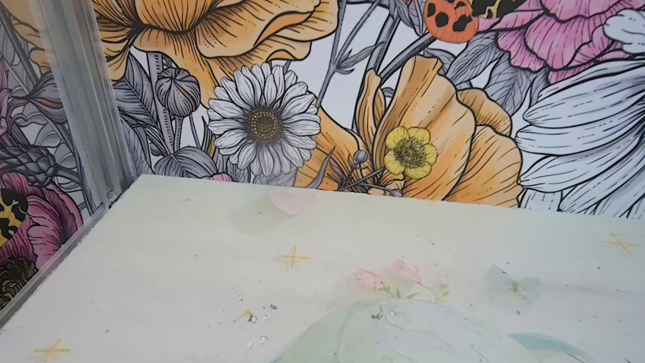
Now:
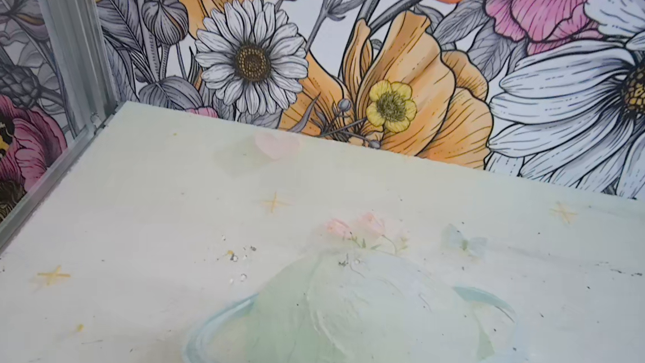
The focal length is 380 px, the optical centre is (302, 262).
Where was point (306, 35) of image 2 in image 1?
[316, 91]
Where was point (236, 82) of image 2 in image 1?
[249, 146]
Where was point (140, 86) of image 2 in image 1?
[155, 159]
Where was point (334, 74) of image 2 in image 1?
[348, 126]
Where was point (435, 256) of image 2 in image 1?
[482, 301]
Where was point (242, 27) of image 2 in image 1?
[253, 91]
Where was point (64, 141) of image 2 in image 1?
[79, 218]
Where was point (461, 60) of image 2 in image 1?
[479, 97]
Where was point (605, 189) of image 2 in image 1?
out of view
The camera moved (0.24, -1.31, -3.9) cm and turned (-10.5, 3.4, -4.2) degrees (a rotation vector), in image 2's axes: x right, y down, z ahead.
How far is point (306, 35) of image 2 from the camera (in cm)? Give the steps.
Same point in image 1: (316, 91)
Lens distortion: small, but non-square pixels can throw off triangulation
Estimated depth ≈ 41.3 cm
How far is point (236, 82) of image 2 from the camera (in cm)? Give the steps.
Same point in image 1: (249, 146)
Lens distortion: small, but non-square pixels can throw off triangulation
Estimated depth ≈ 46.2 cm
